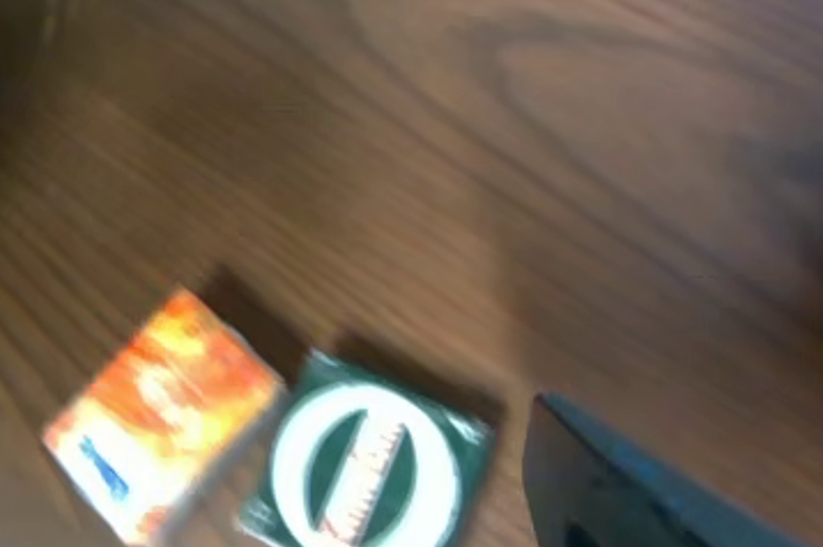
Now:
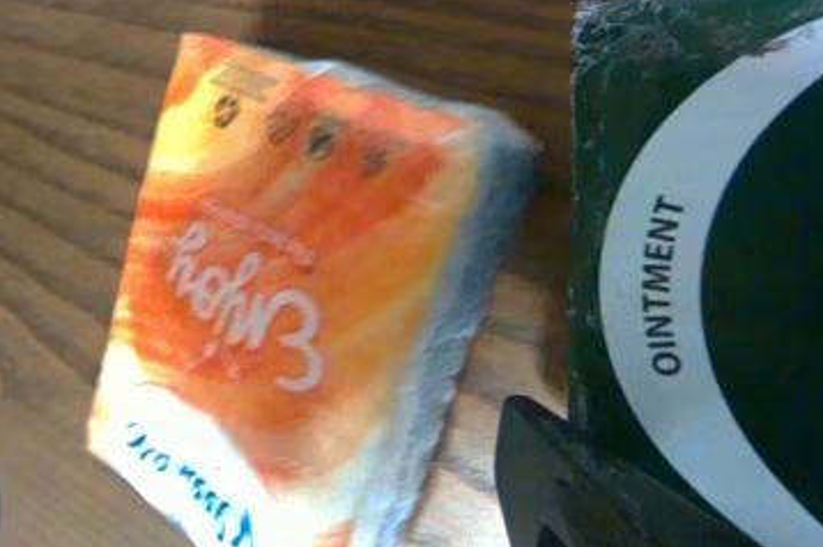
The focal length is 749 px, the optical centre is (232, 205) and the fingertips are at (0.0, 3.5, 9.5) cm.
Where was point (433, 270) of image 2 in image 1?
[242, 423]
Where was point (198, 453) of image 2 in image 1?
[120, 458]
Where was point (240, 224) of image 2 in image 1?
[180, 375]
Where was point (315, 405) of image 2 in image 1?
[187, 456]
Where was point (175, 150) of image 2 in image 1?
[161, 332]
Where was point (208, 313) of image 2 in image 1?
[150, 403]
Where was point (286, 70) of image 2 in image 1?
[220, 326]
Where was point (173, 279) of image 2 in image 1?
[138, 383]
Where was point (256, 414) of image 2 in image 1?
[161, 450]
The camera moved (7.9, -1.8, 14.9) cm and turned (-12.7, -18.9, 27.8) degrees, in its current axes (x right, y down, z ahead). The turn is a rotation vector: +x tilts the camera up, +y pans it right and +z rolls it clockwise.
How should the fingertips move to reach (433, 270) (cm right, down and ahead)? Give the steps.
Same point in image 1: (242, 423)
Lens distortion: small
Corrected for the turn = (242, 423) rotated by (12.7, 18.9, -27.8) degrees = (553, 174)
Disparity in x = 553 - 433 = 120 px
Pixels from centre = 553 - 232 = 321 px
Depth = (focal length * move right - pixels from centre * move ahead) / disparity = (749 * 7.9 - 321 * 14.9) / 120 = (5917.1 - 4782.9) / 120 = 1134.2 / 120 = 9.5 cm
Right of the camera = (x - centre x) * depth / focal length = (433 - 232) * 9.5 / 749 = 2.5 cm
Down from the camera = (y - centre y) * depth / focal length = (270 - 205) * 9.5 / 749 = 0.8 cm
From the fingertips = (right, down, depth) - fingertips = (2.5, 0.8, 9.5) - (0.0, 3.5, 9.5) = (2.5, -2.7, 0.0) cm
If I closed now, would that point be between the fingertips? no
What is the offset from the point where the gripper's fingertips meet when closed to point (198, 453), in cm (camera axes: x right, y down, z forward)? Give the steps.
Same point in image 1: (120, 458)
Lens distortion: small
Corrected for the turn = (120, 458) rotated by (12.7, 18.9, -27.8) degrees = (450, 256)
Disparity in x = 450 - 198 = 252 px
Pixels from centre = 450 - 232 = 218 px
Depth = (focal length * move right - pixels from centre * move ahead) / disparity = (749 * 7.9 - 218 * 14.9) / 252 = (5917.1 - 3248.2) / 252 = 2668.9 / 252 = 10.6 cm
Right of the camera = (x - centre x) * depth / focal length = (198 - 232) * 10.6 / 749 = -0.5 cm
Down from the camera = (y - centre y) * depth / focal length = (453 - 205) * 10.6 / 749 = 3.5 cm
From the fingertips = (right, down, depth) - fingertips = (-0.5, 3.5, 10.6) - (0.0, 3.5, 9.5) = (-0.5, 0.0, 1.1) cm
If I closed now, would that point be between the fingertips? maybe
